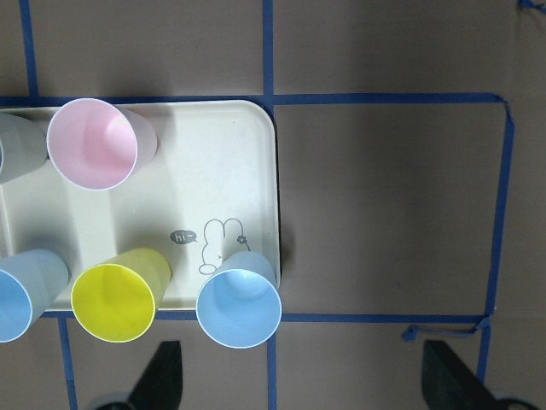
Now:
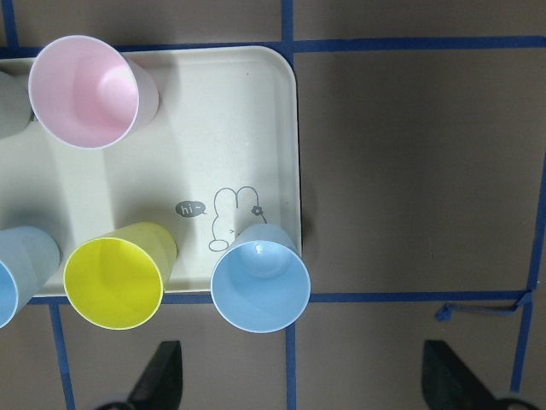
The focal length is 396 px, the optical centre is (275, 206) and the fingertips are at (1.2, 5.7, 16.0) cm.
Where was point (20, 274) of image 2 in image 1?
[33, 291]
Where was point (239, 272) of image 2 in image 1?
[223, 293]
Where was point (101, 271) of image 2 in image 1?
[104, 291]
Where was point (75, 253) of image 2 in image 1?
[82, 275]
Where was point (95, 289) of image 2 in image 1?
[97, 306]
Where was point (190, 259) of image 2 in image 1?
[182, 280]
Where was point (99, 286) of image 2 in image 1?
[101, 304]
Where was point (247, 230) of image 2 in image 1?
[233, 256]
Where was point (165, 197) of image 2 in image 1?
[161, 226]
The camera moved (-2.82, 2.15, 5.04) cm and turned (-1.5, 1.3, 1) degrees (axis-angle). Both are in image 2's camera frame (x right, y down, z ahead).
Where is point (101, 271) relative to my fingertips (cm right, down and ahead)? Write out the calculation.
In image 1: (104, 291)
Lens distortion: small
Without the rotation = (104, 291) rotated by (1.5, -1.3, -1) degrees = (96, 284)
Disparity in y = 284 − 271 = 13 px
Pixels from centre = 284 − 206 = 78 px
Depth = (focal length × move down − pixels from centre × move ahead) ÷ disparity = (396 × 2.15 − 78 × 5.04) ÷ 13 = (851.4 − 393.12) ÷ 13 = 458.28 ÷ 13 = 35.3 cm
Right of the camera = (x − centre x) × depth ÷ focal length = (101 − 275) × 35.3 ÷ 396 = -15.5 cm
Down from the camera = (y − centre y) × depth ÷ focal length = (271 − 206) × 35.3 ÷ 396 = 5.8 cm
Offset = (right, down, depth) − fingertips = (-15.5, 5.8, 35.3) − (1.2, 5.7, 16.0) = (-16.7, 0.1, 19.3) cm
Would the fingertips close on that exact spot? no
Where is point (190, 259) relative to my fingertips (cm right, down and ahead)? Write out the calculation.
In image 1: (182, 280)
Lens distortion: small
Without the rotation = (182, 280) rotated by (1.5, -1.3, -1) degrees = (174, 271)
Disparity in x = 174 − 190 = -16 px
Pixels from centre = 174 − 275 = -101 px
Depth = (focal length × move right − pixels from centre × move ahead) ÷ disparity = (396 × (-2.82) − (-101) × 5.04) ÷ (-16) = (-1116.72 − (-509.04)) ÷ (-16) = -607.68 ÷ (-16) = 38.0 cm
Right of the camera = (x − centre x) × depth ÷ focal length = (190 − 275) × 38.0 ÷ 396 = -8.2 cm
Down from the camera = (y − centre y) × depth ÷ focal length = (259 − 206) × 38.0 ÷ 396 = 5.1 cm
Offset = (right, down, depth) − fingertips = (-8.2, 5.1, 38.0) − (1.2, 5.7, 16.0) = (-9.4, -0.6, 22.0) cm
Would the fingertips close on that exact spot? no
